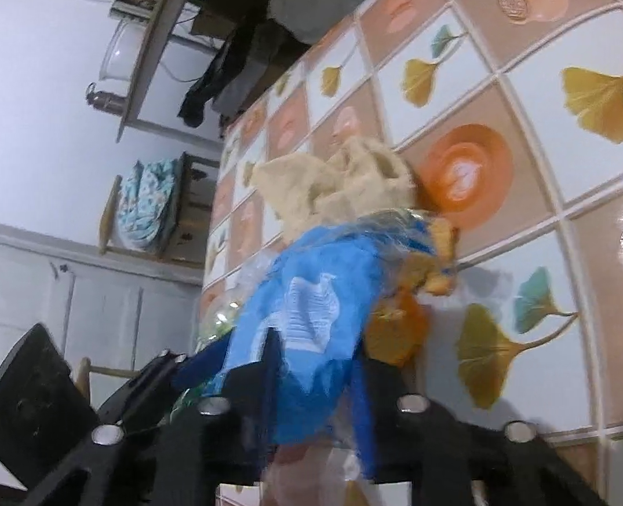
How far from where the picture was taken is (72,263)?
1.608 m

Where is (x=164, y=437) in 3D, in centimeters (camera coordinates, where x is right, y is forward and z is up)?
(-3.3, 6.7, -4.1)

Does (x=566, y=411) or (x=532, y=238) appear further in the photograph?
(x=532, y=238)

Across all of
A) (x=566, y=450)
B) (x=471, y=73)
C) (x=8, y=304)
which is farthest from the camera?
(x=8, y=304)

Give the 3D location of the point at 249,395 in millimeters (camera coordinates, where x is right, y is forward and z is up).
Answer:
(-15, 82, -35)

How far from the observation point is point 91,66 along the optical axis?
1597 mm

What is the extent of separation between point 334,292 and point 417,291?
0.324 feet

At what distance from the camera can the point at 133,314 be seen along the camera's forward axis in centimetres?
175.4

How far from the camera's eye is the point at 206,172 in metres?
1.575

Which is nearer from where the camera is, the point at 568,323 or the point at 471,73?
the point at 568,323

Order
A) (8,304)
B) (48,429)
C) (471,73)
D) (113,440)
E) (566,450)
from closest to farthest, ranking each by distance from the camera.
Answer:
(113,440) → (566,450) → (48,429) → (471,73) → (8,304)

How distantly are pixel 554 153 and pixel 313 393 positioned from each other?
0.489ft

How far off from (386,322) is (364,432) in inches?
4.56

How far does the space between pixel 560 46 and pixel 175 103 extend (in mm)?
1698

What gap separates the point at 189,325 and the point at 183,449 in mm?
2014

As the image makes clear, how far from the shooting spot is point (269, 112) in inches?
18.45

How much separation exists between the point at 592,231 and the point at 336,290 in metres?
0.112

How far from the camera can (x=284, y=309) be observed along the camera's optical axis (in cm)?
11.2

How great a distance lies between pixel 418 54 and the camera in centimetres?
23.0

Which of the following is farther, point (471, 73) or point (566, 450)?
point (471, 73)

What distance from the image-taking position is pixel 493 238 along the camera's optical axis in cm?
16.0

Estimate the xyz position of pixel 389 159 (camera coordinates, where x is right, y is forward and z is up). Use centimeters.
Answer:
(4.7, 20.8, 5.7)

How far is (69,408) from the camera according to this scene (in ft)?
0.505
